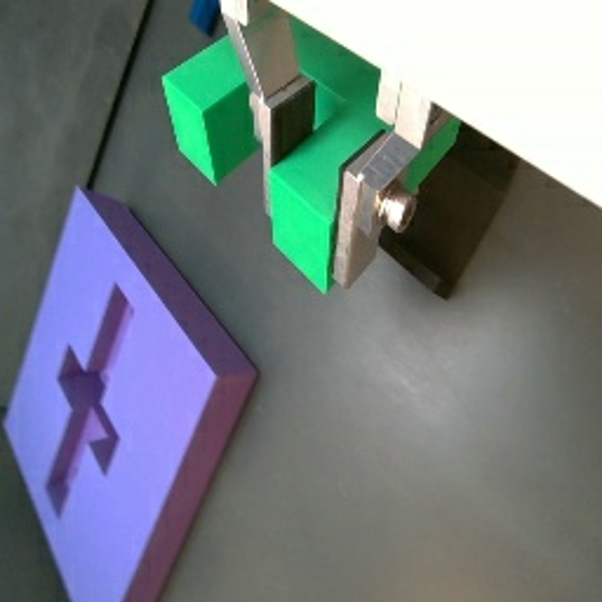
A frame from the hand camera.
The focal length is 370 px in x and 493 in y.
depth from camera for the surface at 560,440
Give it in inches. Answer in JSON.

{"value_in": 7.9}

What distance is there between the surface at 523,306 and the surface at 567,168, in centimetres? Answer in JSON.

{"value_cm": 17.5}

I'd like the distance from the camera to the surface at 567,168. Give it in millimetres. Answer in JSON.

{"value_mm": 64}

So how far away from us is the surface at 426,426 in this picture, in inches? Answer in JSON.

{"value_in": 9.3}

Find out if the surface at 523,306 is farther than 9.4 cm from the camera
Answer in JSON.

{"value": true}

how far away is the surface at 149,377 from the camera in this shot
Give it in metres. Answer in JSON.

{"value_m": 0.294}

